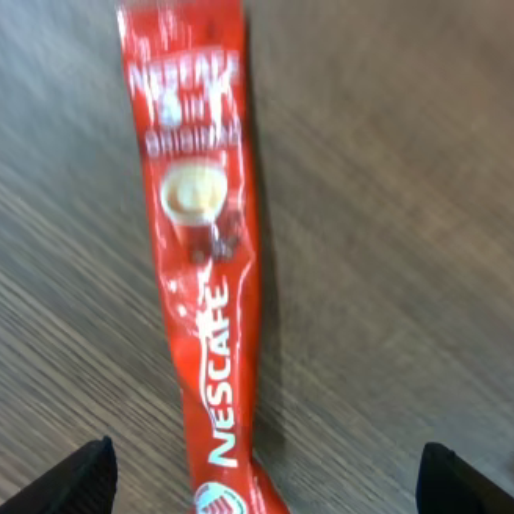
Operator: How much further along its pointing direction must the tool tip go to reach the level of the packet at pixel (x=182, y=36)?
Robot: 3 inches
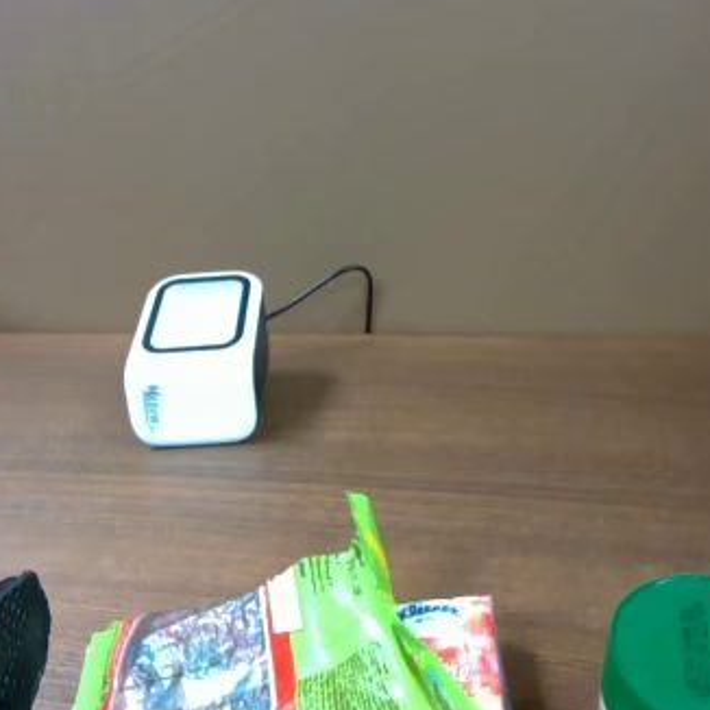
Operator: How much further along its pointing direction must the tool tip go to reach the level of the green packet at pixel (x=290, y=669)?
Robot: 5 inches
